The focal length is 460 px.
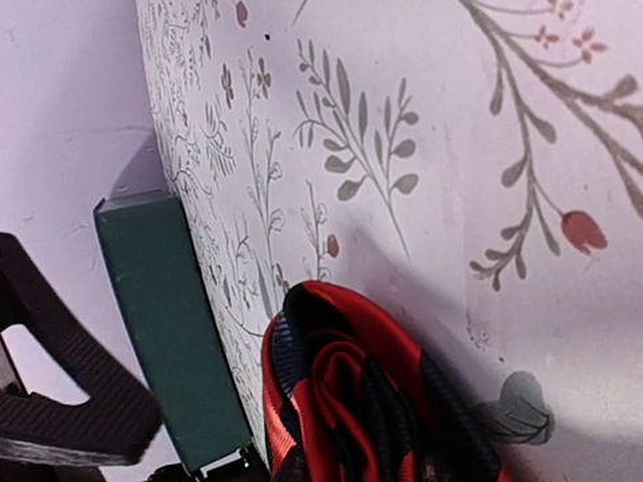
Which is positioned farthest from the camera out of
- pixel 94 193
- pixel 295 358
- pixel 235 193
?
pixel 94 193

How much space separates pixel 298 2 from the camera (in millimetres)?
97

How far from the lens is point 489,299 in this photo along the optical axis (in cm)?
6.8

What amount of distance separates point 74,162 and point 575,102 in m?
0.623

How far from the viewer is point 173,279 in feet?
1.358

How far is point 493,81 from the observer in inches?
2.13

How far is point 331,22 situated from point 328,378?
0.073m

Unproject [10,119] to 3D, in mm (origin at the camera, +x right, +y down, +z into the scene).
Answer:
(-412, -152, 492)

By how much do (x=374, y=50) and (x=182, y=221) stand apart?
366mm

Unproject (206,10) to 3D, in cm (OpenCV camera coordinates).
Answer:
(-5.0, -9.7, 17.4)

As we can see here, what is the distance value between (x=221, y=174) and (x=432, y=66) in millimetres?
170

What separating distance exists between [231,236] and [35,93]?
461 millimetres

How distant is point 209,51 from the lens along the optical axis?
0.185 m

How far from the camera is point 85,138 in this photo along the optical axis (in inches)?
21.38

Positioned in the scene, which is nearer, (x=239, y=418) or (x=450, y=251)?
(x=450, y=251)

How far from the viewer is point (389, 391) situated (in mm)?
84

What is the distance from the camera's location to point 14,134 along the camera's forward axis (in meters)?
0.500

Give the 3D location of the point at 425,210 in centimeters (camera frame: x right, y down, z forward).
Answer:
(1.8, -0.5, 7.7)

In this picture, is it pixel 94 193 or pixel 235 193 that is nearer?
pixel 235 193

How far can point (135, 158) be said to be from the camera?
1.903 ft

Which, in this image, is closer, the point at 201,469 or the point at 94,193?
the point at 201,469

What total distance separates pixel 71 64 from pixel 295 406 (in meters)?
0.594

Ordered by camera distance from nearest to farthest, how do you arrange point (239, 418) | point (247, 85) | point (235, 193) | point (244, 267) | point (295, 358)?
point (295, 358) → point (247, 85) → point (235, 193) → point (244, 267) → point (239, 418)
